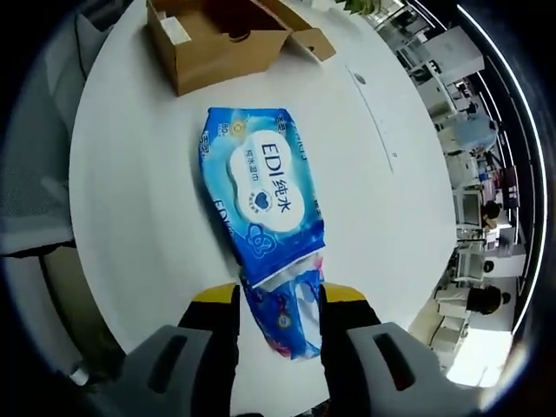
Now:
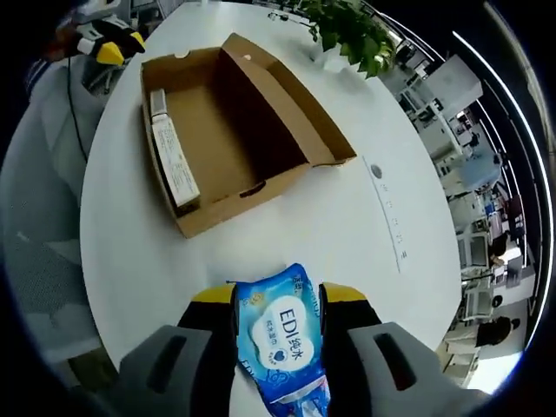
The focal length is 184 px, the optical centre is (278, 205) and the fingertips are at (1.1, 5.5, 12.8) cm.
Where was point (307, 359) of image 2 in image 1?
[296, 216]
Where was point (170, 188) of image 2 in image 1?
[166, 32]
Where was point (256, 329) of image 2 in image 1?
[235, 158]
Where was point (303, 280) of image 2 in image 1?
[286, 119]
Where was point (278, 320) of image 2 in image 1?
[260, 152]
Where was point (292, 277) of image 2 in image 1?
[274, 116]
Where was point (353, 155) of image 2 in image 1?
[333, 52]
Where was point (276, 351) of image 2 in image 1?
[258, 192]
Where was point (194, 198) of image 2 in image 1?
[186, 41]
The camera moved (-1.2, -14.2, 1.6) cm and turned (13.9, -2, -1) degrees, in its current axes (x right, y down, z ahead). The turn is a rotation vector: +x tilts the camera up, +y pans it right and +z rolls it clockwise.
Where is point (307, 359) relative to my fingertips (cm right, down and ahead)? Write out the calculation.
Match in image 1: (296, 216)
Lens distortion: too large to triangulate
Estimated depth ~ 17.5 cm
Right of the camera ~ 3.7 cm
Down from the camera ~ 20.1 cm
Offset = (right, down, depth) - fingertips = (3.7, 20.1, 17.5) - (1.1, 5.5, 12.8) = (2.6, 14.6, 4.7) cm
If I closed now, would that point be between the fingertips? no
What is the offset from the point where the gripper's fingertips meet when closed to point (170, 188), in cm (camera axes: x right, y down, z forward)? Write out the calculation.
Match in image 1: (166, 32)
Lens distortion: too large to triangulate
Estimated depth ~ 16.2 cm
Right of the camera ~ -10.9 cm
Down from the camera ~ -1.8 cm
Offset = (right, down, depth) - fingertips = (-10.9, -1.8, 16.2) - (1.1, 5.5, 12.8) = (-12.0, -7.3, 3.4) cm
If I closed now, would that point be between the fingertips? no
